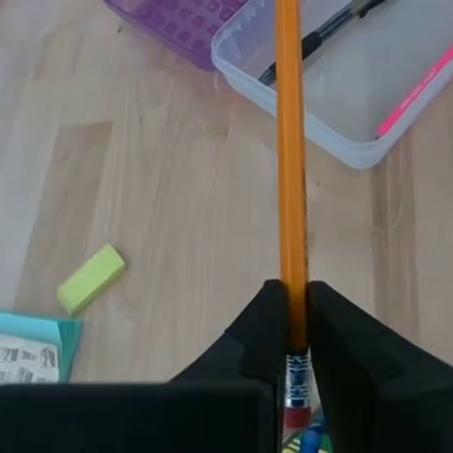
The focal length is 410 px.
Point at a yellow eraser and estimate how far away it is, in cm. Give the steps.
Location: (91, 278)
Edge pixels: (63, 305), (119, 254)
Apparent size = sqrt((119 - 63)^2 + (305 - 254)^2) = 76 px
Actual size ≈ 4.8 cm
Depth = focal length * actual size / apparent size = 410 * 4.8 / 76 = 25.9 cm
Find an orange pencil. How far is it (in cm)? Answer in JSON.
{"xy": [290, 176], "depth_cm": 10.5}
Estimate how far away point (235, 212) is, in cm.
25.7
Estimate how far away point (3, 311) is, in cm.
27.1
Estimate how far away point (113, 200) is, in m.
0.282
